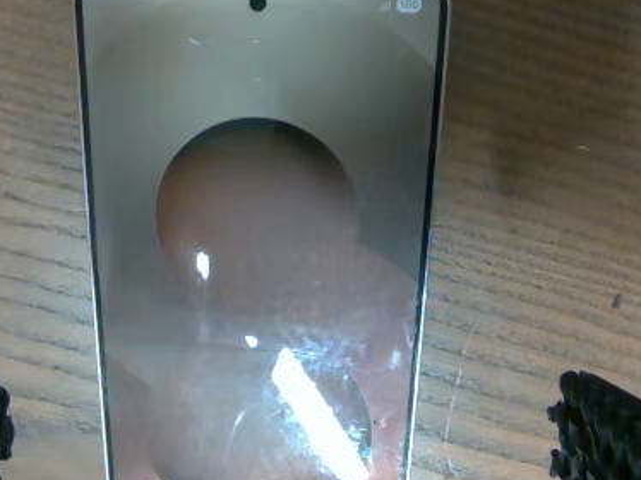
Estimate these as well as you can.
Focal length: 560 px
Operator: Where does the phone @ (263, 78) lie vertically with respect to the gripper's line of approach, according to the wrist camera?
Robot: up 45 millimeters
Operator: What's the remaining forward stroke to the phone @ (263, 78)?
Robot: about 45 millimeters
Operator: Exercise: find the lateral displacement from the fingertips to the phone @ (263, 78).
Robot: left 5 millimeters
